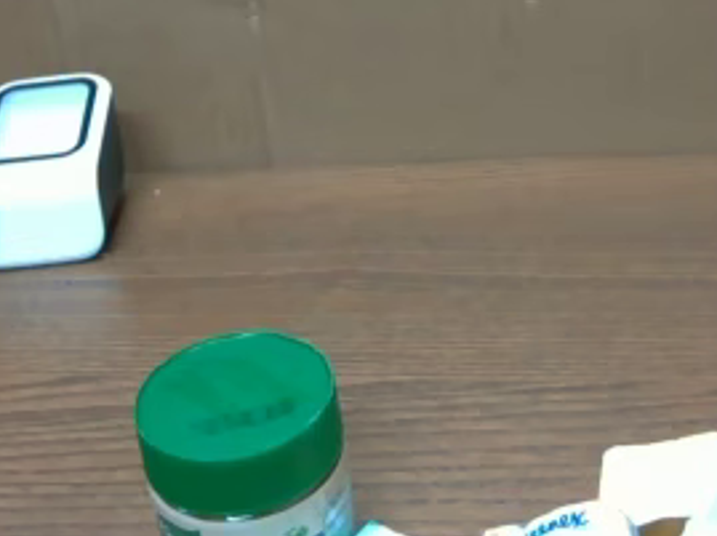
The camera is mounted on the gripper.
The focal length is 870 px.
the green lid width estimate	6cm
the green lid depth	27cm
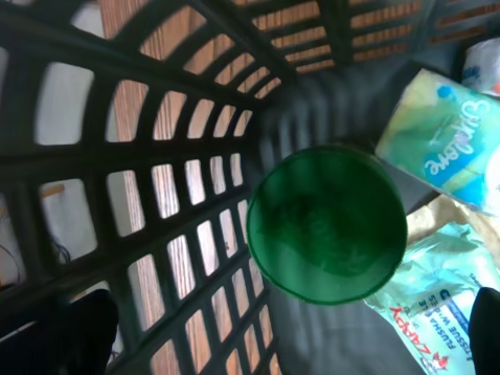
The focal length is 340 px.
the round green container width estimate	6cm
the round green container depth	14cm
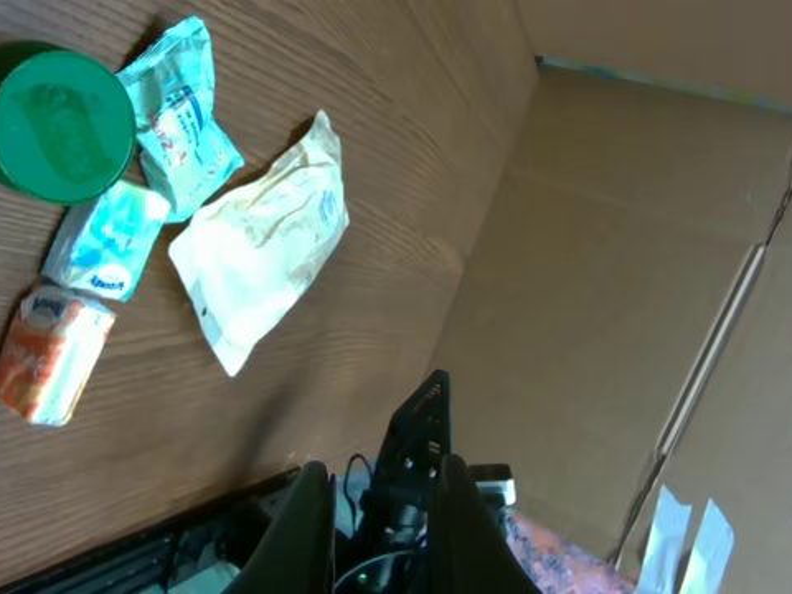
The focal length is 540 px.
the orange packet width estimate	5cm
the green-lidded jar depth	21cm
